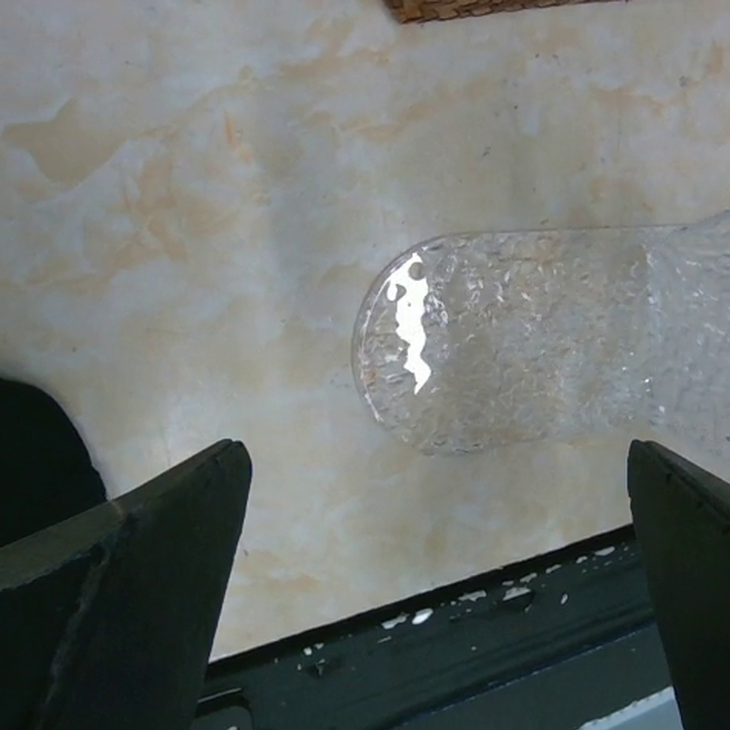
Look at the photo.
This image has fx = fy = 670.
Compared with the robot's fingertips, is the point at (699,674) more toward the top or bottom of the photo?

bottom

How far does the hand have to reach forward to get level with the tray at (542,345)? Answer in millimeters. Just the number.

167

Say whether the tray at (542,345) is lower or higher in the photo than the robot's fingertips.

higher

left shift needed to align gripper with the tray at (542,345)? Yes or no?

no

